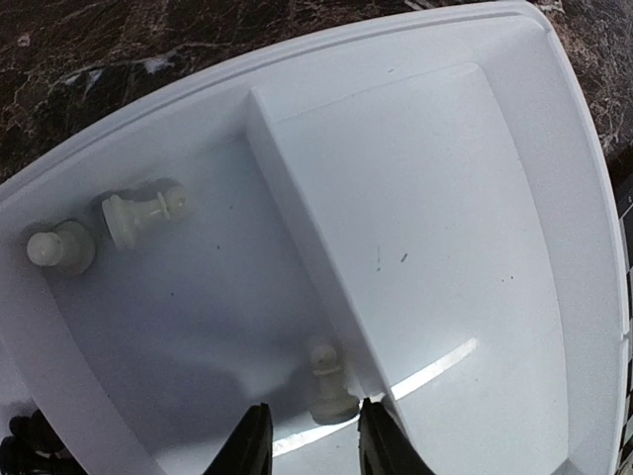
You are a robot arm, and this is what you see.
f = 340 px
Tell me which of the point at (217, 165) and the point at (142, 152) is more distant from the lens. The point at (217, 165).
From the viewpoint of this shot, is the point at (58, 457) under 0.04 m away? Return a boolean. False
Range to the point at (402, 229)? No need to be exact. Approximately 0.11 m.
Need depth of the point at (537, 82) from the camera. No need to be exact. Approximately 0.09 m.
What's the depth to the point at (600, 270)? No need to be exact. Approximately 0.10 m.
Report the point-to-point distance between the point at (537, 82) and the point at (58, 457). No need to be exact. Approximately 0.22 m.
Please tell me the depth of the point at (133, 443) as seen from the camera. No need to be exact. Approximately 0.09 m.
If I drew a straight line from the point at (142, 152) to the point at (402, 229), how long would it be? No need to be exact. Approximately 0.08 m.
